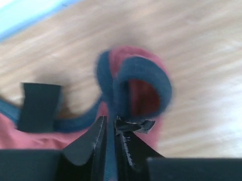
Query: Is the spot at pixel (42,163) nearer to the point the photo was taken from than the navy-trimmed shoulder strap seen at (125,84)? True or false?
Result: True
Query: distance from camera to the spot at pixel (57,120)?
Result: 18.7 centimetres
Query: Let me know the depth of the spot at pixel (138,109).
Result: 15.2 centimetres
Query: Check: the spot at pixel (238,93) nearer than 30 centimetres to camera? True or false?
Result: True
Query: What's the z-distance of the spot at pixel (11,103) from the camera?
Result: 20.4 centimetres
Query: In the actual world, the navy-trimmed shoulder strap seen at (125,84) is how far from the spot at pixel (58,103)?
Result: 6.7 centimetres
